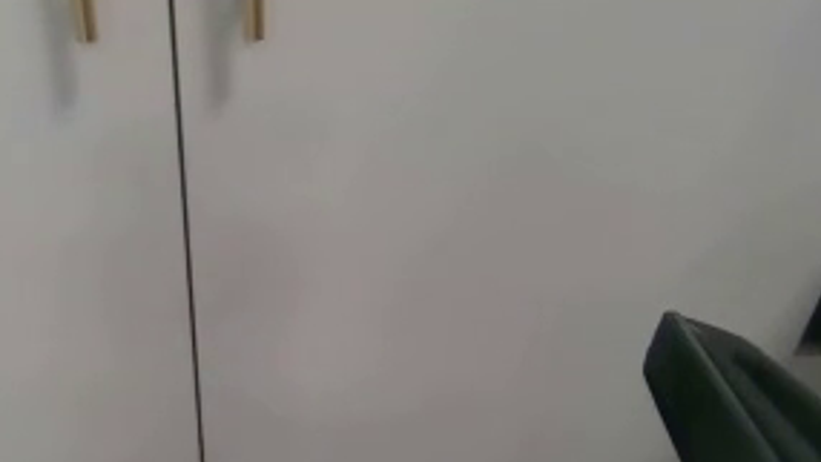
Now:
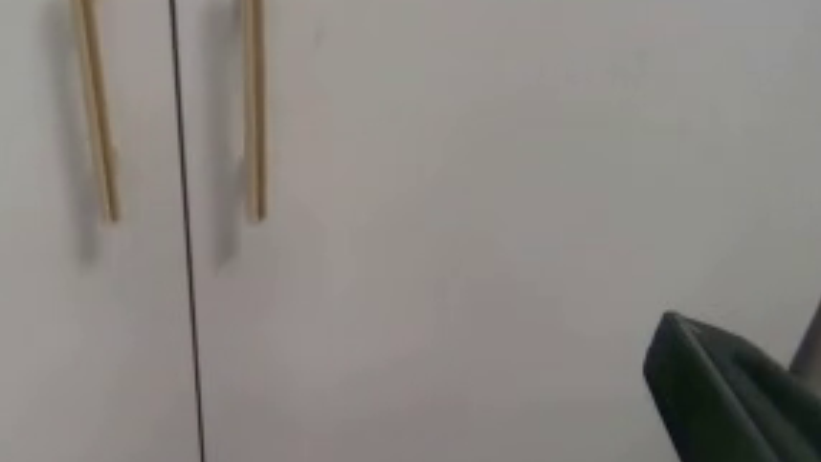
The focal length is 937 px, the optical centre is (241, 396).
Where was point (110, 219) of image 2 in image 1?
[86, 40]
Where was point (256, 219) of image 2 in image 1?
[253, 41]
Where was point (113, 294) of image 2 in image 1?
[93, 146]
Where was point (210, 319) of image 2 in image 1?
[202, 180]
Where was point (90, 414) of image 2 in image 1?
[69, 297]
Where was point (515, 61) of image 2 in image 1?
out of view
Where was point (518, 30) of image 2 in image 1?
out of view
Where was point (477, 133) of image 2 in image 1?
out of view
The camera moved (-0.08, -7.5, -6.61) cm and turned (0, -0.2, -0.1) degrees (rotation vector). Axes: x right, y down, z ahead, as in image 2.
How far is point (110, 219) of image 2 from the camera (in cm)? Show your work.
In image 1: (86, 40)
Lens distortion: small
Without the rotation = (86, 40) rotated by (0, 0.2, 0.1) degrees = (90, 40)
Disparity in y = 40 - 219 = -179 px
Pixels from centre = 40 - 396 = -356 px
Depth = (focal length × move down - pixels from centre × move ahead) / disparity = (937 × (-7.5) - (-356) × (-6.61)) / (-179) = (-7027.5 - 2353.16) / (-179) = -9380.66 / (-179) = 52.4 cm
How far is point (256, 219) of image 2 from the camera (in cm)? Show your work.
In image 1: (253, 41)
Lens distortion: small
Without the rotation = (253, 41) rotated by (0, 0.2, 0.1) degrees = (257, 41)
Disparity in y = 41 - 219 = -178 px
Pixels from centre = 41 - 396 = -355 px
Depth = (focal length × move down - pixels from centre × move ahead) / disparity = (937 × (-7.5) - (-355) × (-6.61)) / (-178) = (-7027.5 - 2346.55) / (-178) = -9374.05 / (-178) = 52.7 cm
